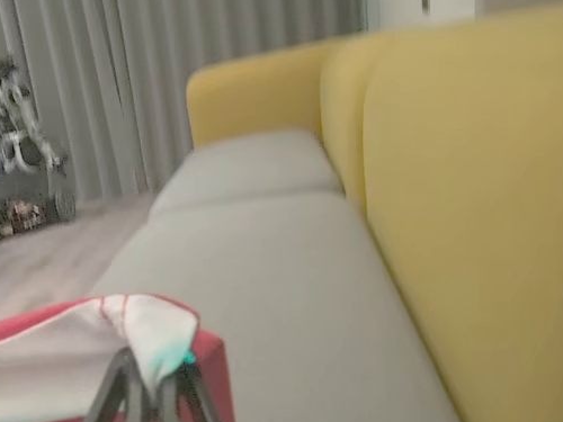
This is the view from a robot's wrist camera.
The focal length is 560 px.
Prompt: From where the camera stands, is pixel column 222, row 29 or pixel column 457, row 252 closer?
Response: pixel column 457, row 252

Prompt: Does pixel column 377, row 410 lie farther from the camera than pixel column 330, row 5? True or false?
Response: False

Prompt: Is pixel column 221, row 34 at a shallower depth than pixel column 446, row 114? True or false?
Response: False

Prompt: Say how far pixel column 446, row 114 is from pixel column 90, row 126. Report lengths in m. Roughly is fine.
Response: 3.2

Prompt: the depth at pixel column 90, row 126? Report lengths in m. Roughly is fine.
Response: 3.6

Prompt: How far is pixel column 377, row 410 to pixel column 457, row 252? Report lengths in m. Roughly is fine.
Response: 0.2

